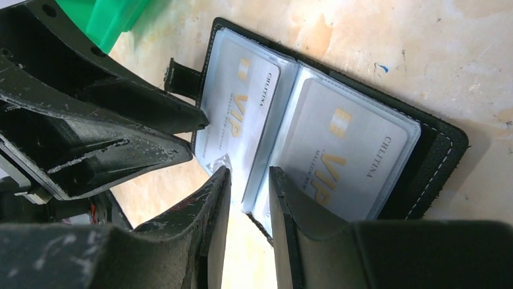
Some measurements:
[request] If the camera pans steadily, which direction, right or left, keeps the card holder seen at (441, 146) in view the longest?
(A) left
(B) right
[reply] B
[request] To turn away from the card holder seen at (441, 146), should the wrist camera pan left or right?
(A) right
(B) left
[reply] B
